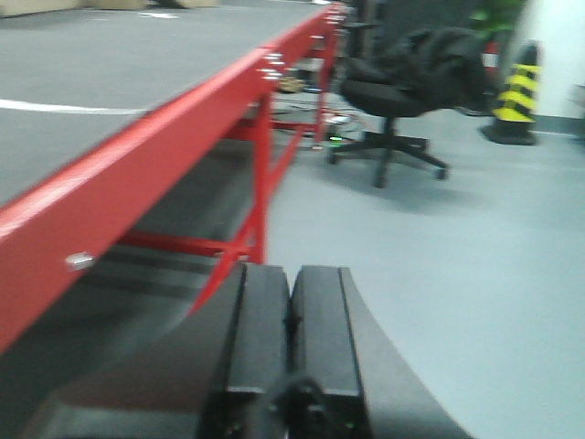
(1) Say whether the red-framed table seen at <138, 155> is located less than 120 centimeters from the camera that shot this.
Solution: yes
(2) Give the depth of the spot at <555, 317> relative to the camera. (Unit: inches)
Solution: about 52.0 inches
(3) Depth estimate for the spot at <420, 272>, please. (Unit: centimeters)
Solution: about 147.3 centimeters
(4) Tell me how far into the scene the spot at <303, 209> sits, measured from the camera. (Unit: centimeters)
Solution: about 184.1 centimeters
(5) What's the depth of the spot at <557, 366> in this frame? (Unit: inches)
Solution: about 45.5 inches
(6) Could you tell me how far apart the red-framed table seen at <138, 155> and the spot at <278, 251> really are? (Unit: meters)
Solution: about 1.092 meters
